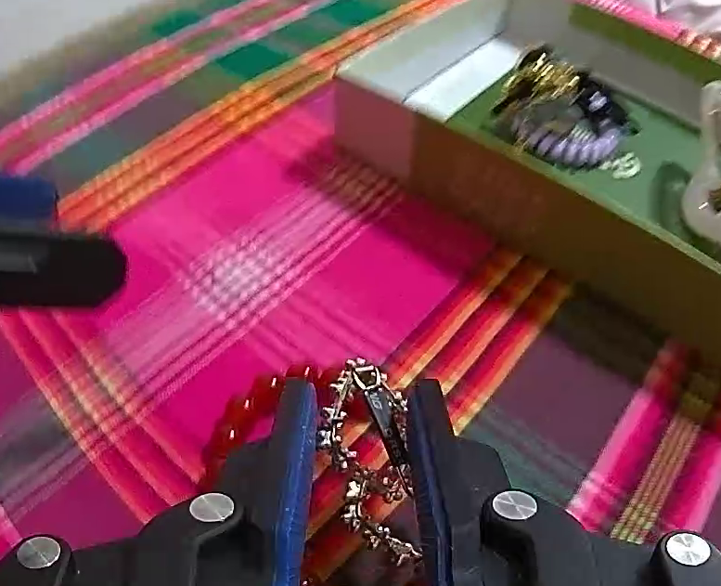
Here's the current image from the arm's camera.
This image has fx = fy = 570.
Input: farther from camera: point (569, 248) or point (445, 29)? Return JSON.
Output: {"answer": "point (445, 29)"}
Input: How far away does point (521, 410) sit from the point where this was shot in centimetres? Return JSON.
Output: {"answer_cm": 15.8}
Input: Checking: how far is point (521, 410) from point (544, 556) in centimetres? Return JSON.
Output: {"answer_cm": 9.4}
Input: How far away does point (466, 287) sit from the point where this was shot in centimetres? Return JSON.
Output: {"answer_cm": 18.4}
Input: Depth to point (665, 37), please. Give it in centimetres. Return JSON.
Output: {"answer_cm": 23.3}
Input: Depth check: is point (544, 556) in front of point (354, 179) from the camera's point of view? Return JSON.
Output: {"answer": true}
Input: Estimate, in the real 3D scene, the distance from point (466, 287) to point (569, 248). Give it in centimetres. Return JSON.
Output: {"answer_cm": 3.6}
